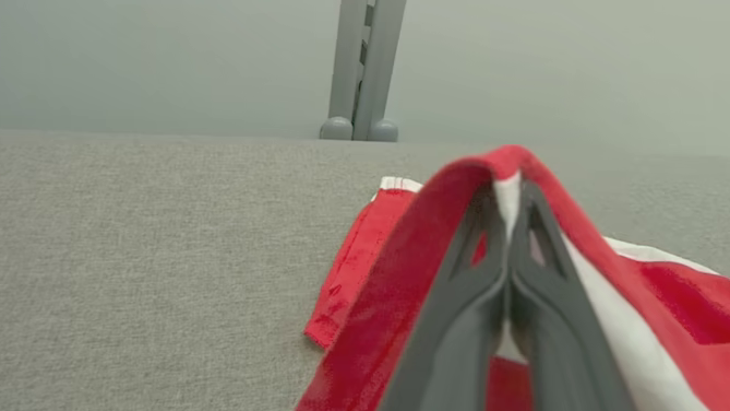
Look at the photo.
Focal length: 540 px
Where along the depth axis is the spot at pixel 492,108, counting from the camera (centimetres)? 79.6
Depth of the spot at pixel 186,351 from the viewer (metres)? 0.270
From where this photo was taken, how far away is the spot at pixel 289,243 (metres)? 0.335
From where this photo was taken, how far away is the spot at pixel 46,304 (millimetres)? 285
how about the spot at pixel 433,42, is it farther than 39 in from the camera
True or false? false
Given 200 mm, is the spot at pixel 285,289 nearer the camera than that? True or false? false
